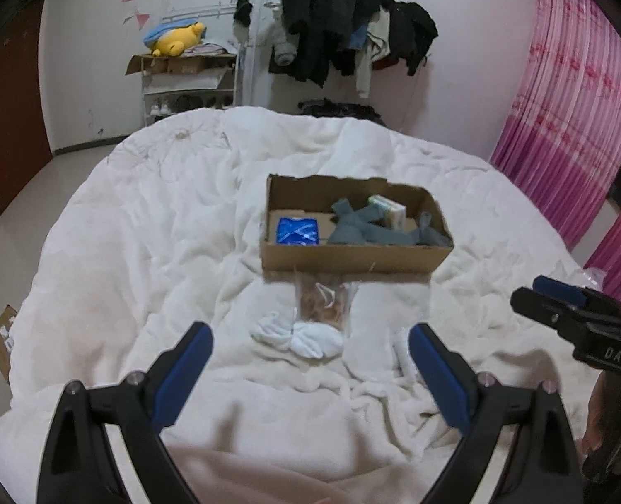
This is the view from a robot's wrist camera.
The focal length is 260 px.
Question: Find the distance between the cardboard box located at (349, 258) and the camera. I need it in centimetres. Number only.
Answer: 31.2

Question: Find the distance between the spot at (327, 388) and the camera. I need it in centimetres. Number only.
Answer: 24.6

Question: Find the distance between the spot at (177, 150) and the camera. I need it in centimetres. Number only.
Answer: 56.7

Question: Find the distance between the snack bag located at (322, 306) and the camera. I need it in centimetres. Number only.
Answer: 28.5

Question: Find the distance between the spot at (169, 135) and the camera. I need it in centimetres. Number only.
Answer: 59.2

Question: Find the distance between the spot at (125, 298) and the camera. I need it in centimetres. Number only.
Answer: 28.1

